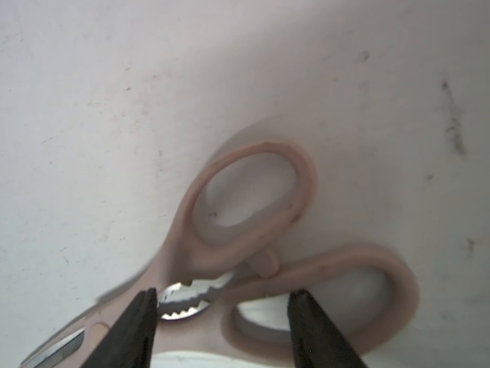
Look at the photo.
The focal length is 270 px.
Query: Required end-effector translation to the pinkish scissors at (199, 327)?
Result: 0.3 in to the left, then 0.6 in down, then 0.1 in forward
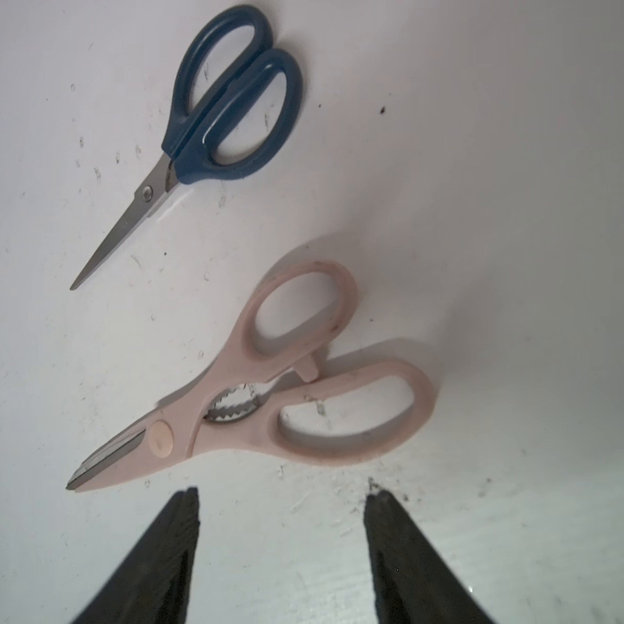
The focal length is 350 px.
Query: Required end-effector translation to the dark-blue scissors at (199, 126)?
a: 1.4 in to the right, then 3.4 in up, then 4.5 in forward b: 1.4 in to the right, then 3.4 in down, then 4.5 in forward c: 1.4 in to the left, then 3.4 in down, then 4.5 in forward d: 1.4 in to the left, then 3.4 in up, then 4.5 in forward
Result: d
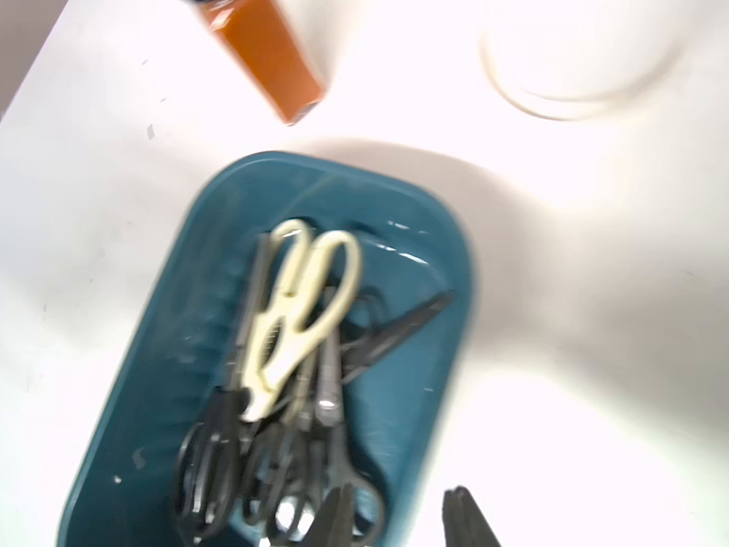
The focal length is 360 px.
Query: Required end-effector translation to the orange bottle at (243, 16)?
a: 3.2 in to the left, then 5.2 in down, then 6.8 in forward b: 3.2 in to the right, then 5.2 in down, then 6.8 in forward c: 3.2 in to the left, then 5.2 in up, then 6.8 in forward d: 3.2 in to the right, then 5.2 in up, then 6.8 in forward
Result: c
